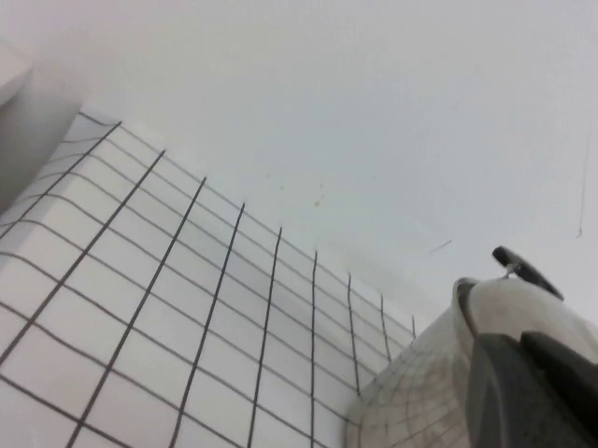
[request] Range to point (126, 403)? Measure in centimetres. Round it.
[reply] 32 centimetres
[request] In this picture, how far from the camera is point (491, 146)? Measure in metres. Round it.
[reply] 0.61 metres
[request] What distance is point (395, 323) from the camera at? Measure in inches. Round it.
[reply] 26 inches
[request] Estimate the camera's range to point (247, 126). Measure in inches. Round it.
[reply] 23 inches
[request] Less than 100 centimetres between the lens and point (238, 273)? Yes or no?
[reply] yes
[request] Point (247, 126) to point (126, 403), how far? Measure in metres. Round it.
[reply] 0.35 metres
